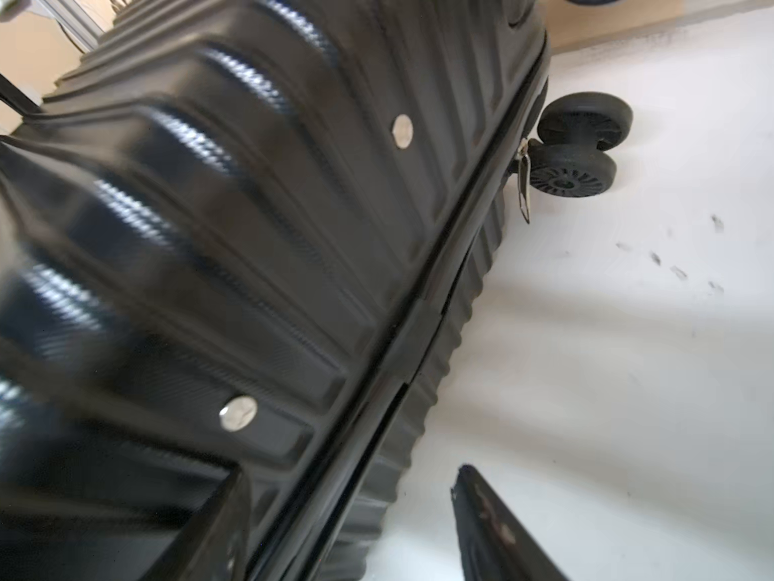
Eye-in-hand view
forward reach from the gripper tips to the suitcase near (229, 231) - 2 cm
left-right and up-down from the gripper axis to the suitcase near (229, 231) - 3 cm to the left, 6 cm up
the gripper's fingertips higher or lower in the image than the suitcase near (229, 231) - lower
